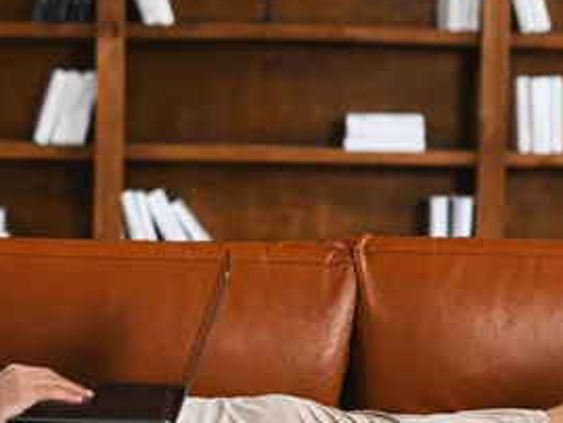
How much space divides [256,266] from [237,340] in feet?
0.45

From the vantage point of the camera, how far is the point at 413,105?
183 inches

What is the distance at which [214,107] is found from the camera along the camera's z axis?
4.61m

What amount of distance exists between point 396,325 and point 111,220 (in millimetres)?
2050

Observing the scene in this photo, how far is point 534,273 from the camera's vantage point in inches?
99.5

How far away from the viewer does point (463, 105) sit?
4.64 m

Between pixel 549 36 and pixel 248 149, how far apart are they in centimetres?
94

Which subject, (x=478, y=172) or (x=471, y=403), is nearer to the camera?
(x=471, y=403)

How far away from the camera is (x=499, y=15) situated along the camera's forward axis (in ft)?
14.5

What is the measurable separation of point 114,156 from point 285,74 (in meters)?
0.62

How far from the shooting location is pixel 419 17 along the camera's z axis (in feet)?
15.2

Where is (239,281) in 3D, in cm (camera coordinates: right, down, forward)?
(-7, 12, 247)

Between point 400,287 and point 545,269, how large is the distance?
9.8 inches

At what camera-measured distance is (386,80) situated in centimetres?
464

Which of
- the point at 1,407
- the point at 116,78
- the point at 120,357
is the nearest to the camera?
the point at 1,407

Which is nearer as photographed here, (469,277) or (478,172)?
(469,277)

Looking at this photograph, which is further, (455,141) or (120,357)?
(455,141)

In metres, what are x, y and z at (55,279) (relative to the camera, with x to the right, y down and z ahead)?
(-0.37, 0.11, 2.43)

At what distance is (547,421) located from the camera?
214 cm

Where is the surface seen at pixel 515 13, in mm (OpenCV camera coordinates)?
(691, -585, 4479)

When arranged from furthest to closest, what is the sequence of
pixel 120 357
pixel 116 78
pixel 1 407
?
1. pixel 116 78
2. pixel 120 357
3. pixel 1 407

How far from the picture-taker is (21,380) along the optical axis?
199 cm

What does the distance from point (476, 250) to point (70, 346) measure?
708 millimetres
